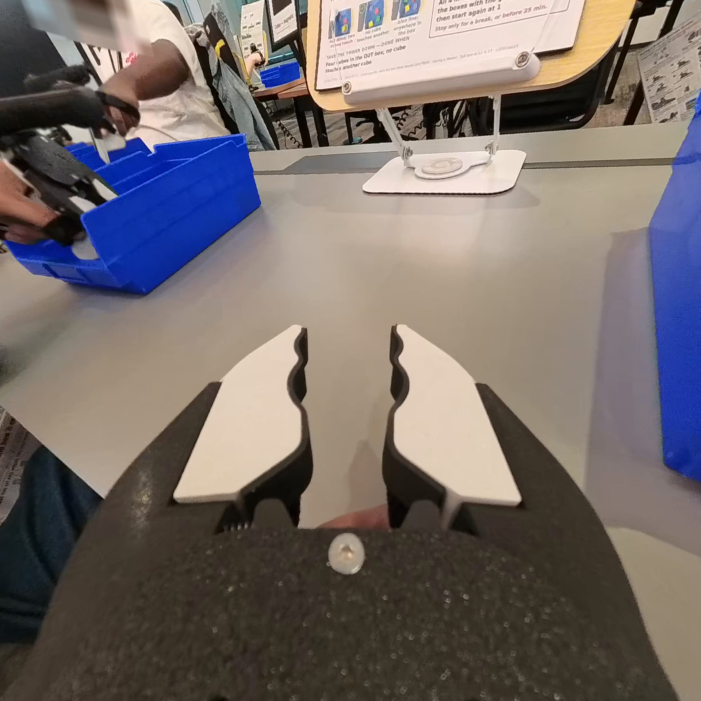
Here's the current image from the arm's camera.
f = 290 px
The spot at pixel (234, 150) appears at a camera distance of 437 millimetres.
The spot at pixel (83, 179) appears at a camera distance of 348 millimetres.
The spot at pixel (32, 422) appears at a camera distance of 252 millimetres.
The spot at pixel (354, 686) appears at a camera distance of 37 millimetres.
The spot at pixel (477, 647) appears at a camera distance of 40 millimetres.
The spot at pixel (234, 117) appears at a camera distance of 1187 millimetres.
